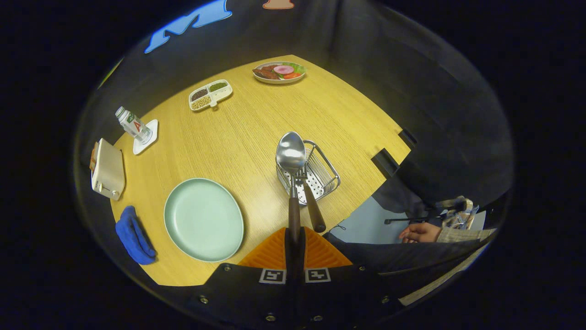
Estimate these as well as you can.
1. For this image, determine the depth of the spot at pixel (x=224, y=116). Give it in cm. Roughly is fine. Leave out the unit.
37
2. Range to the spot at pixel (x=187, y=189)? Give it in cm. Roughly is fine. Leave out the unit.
26
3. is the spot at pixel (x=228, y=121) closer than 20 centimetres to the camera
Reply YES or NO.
NO
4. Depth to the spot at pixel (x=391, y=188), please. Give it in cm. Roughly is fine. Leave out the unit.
101
